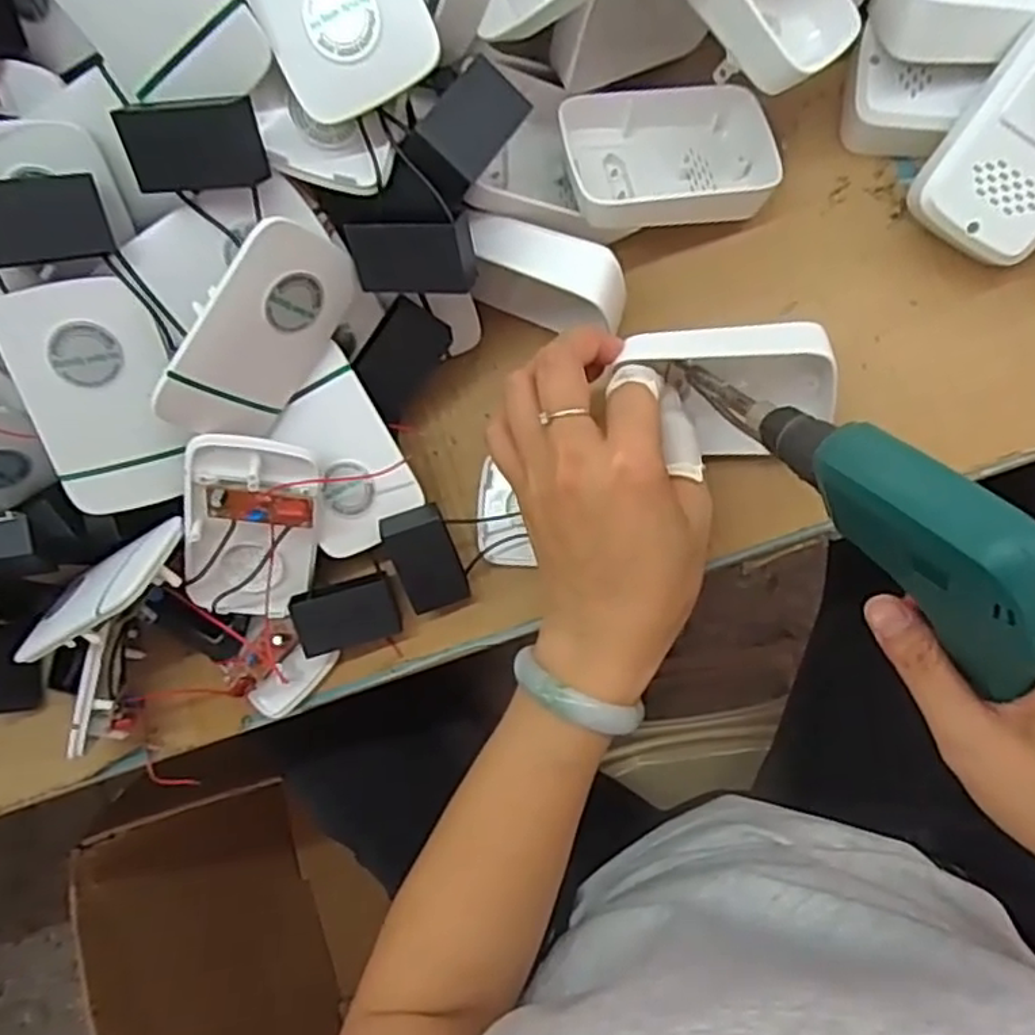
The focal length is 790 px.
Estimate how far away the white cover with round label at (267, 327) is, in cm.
33.0
